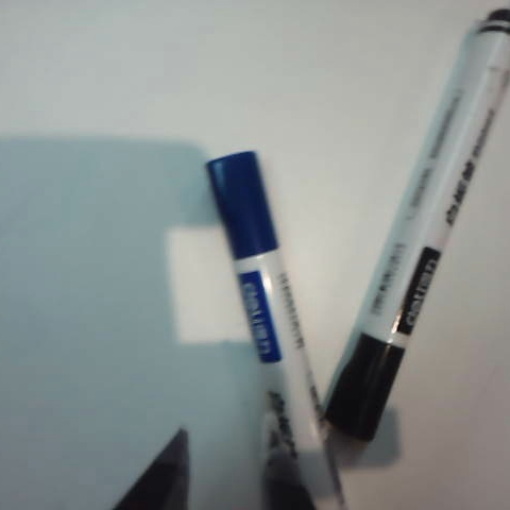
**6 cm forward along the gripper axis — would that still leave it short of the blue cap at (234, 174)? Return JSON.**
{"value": true}

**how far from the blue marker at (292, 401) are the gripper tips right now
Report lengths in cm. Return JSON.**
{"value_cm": 5.9}

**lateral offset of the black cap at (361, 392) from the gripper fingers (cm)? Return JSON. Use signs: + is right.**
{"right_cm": 3.6}

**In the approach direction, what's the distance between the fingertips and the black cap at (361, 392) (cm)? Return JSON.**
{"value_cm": 4.9}

